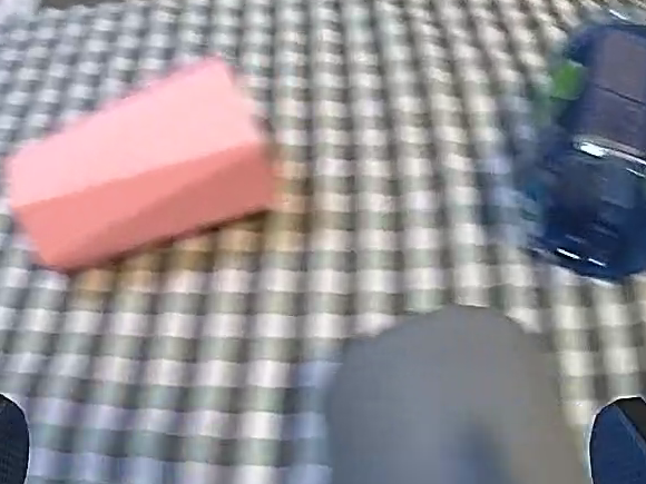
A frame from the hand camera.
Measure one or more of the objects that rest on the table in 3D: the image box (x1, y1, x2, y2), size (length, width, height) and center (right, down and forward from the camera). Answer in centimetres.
- pink box: [4, 59, 275, 271]; [9.6, 3.8, 6.1]; [-6.9, -2.0, 25.4] cm

